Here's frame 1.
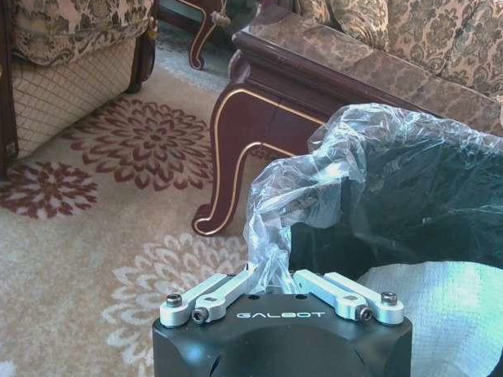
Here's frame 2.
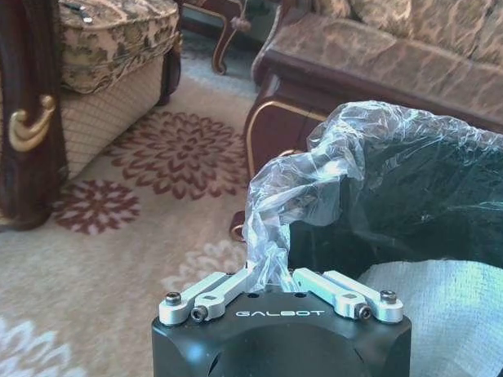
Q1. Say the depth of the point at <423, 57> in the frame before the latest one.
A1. 2.03m.

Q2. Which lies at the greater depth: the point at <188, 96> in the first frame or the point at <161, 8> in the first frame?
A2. The point at <161, 8> in the first frame.

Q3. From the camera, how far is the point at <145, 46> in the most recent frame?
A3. 0.85m.

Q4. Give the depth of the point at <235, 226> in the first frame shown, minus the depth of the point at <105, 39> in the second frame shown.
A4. 0.21m.

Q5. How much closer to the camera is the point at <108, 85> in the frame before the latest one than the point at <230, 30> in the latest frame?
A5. 0.63m.

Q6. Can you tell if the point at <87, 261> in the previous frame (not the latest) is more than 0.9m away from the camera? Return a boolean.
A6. False

